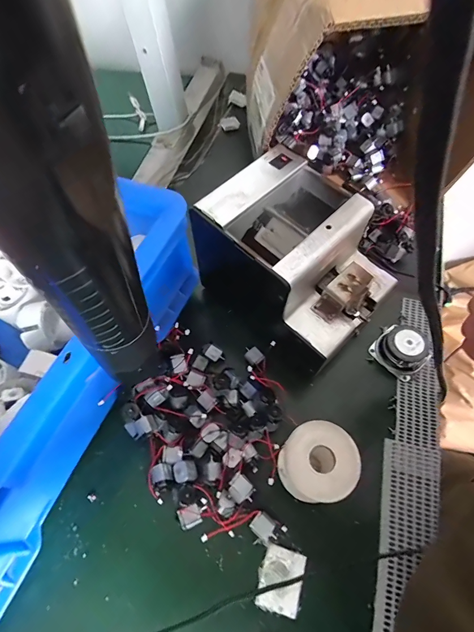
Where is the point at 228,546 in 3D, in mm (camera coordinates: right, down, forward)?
(-8, 213, 316)

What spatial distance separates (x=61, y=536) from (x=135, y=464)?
3.38 inches

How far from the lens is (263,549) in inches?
12.36

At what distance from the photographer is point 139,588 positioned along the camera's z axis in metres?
0.303

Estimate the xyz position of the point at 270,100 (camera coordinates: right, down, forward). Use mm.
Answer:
(33, -215, 343)

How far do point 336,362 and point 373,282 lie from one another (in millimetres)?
109

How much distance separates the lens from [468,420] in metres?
0.858

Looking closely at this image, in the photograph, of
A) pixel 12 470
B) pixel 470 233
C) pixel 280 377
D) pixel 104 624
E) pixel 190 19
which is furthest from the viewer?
pixel 470 233

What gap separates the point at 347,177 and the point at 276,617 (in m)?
0.535

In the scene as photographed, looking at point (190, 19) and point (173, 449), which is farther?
point (190, 19)

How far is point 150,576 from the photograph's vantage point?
0.307 m

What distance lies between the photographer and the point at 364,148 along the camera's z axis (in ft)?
1.718

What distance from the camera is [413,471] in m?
0.339

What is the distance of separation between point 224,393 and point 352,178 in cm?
37.6

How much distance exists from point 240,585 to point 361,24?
479 millimetres

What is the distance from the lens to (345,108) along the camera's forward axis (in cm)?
51.5

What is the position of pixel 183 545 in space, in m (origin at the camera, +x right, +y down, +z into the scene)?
(-0.049, 0.211, 0.317)

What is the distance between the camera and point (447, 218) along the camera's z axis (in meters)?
0.847

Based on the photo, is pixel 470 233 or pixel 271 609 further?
pixel 470 233

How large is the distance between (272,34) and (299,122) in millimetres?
208

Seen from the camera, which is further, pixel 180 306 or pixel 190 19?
pixel 190 19

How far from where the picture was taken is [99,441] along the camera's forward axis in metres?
0.352

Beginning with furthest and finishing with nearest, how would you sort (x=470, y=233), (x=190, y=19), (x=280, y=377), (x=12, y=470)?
(x=470, y=233) > (x=190, y=19) > (x=280, y=377) > (x=12, y=470)
